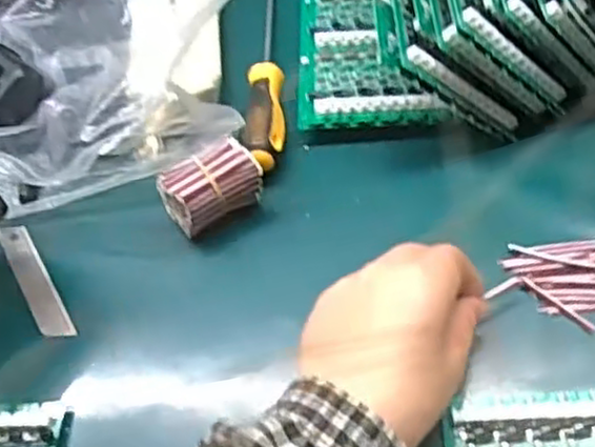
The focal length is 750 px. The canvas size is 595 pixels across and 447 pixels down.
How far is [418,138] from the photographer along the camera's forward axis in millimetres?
494

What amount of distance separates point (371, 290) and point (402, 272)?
1.6cm

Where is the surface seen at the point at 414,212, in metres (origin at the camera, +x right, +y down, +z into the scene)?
(0.073, -0.007, 0.466)

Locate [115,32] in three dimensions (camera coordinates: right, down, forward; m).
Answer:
(-0.133, -0.140, 0.552)

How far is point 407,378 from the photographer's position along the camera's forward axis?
313mm

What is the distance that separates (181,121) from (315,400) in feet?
0.676

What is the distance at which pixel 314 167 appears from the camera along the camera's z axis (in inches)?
19.16

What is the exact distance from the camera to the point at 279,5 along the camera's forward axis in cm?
57.2

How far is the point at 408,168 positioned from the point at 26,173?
0.237 metres

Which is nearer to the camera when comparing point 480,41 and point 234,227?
point 480,41

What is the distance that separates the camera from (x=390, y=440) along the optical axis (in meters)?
0.302

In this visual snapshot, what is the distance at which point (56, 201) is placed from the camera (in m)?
0.489

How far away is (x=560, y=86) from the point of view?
465mm

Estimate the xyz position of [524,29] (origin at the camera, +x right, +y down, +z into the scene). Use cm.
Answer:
(13.3, -11.3, 43.8)

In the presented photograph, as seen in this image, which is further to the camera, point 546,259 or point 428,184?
point 428,184

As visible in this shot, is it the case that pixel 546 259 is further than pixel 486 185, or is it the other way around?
pixel 486 185

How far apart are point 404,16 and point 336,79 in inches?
2.95

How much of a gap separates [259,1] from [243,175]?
0.188 m

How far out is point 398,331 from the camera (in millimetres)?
317

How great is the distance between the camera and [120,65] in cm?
46.7

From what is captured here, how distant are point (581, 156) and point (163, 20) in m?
0.309
